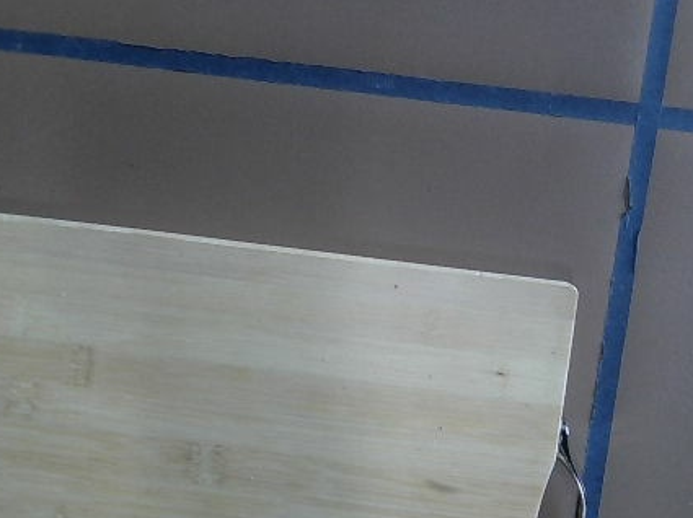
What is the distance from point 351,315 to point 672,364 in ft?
0.502

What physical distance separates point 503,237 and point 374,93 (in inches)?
3.51

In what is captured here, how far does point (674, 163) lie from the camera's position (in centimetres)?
33.9

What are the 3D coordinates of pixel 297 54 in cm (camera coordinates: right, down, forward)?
(-2.2, -9.4, 34.8)

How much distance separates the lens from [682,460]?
349mm

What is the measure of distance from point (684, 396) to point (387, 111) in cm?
19.4

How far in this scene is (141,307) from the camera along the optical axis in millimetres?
350

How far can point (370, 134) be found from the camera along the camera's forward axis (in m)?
0.348

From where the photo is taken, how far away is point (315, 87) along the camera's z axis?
0.349 meters

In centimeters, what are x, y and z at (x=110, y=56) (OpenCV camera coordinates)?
(-10.9, -9.4, 35.6)

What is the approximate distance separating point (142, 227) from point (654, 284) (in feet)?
0.790

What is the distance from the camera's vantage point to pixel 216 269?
1.138 ft

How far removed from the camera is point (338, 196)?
0.352 meters

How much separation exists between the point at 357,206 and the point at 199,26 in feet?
0.359

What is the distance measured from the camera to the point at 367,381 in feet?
1.129

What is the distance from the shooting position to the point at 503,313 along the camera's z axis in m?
0.337

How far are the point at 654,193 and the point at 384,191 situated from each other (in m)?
0.125

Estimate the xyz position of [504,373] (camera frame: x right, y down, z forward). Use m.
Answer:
(0.072, 0.052, 0.339)
